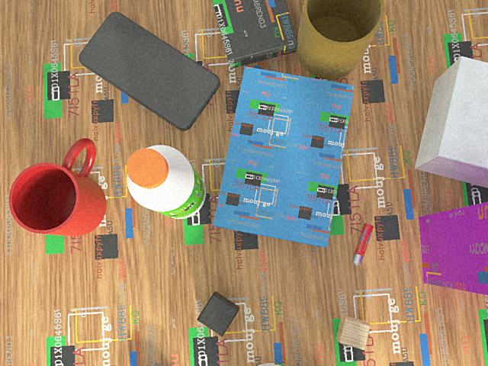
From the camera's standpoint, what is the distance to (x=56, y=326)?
526mm

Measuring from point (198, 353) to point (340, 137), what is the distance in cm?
27.0

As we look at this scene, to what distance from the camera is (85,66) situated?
0.560m

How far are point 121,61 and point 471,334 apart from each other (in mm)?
475

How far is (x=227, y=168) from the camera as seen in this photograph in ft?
1.706

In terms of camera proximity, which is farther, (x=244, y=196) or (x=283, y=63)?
(x=283, y=63)

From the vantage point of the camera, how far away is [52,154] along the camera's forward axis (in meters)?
0.552

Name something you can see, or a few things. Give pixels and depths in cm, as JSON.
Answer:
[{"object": "book", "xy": [284, 157], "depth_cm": 52.0}, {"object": "block", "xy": [353, 332], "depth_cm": 49.2}]

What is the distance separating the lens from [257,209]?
51.3 cm

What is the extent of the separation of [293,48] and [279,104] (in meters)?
0.070

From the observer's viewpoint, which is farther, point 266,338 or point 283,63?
point 283,63

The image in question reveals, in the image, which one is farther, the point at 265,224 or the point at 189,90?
the point at 189,90

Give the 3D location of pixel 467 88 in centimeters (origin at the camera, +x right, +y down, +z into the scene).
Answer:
(21.4, -9.0, 47.4)

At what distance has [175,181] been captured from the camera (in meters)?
0.406

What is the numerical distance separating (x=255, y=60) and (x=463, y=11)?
0.796 feet

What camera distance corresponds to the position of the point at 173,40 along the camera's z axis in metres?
0.566

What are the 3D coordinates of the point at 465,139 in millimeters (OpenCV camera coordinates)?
(208, -41, 467)

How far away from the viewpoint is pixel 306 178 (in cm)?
51.6
